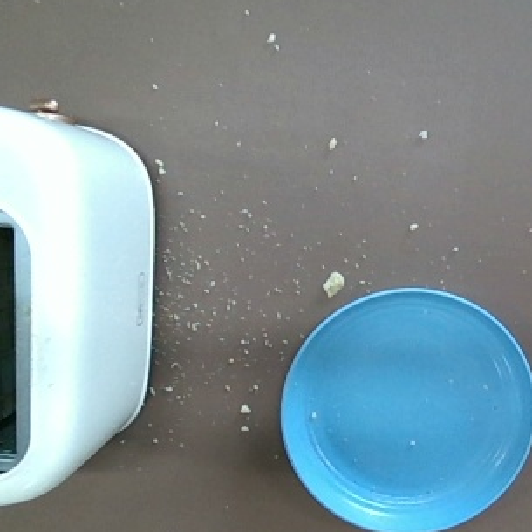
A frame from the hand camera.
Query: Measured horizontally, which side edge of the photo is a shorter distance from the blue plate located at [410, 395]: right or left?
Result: right
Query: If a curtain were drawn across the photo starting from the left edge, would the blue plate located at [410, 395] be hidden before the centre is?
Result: no
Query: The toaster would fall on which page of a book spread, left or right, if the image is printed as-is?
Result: left
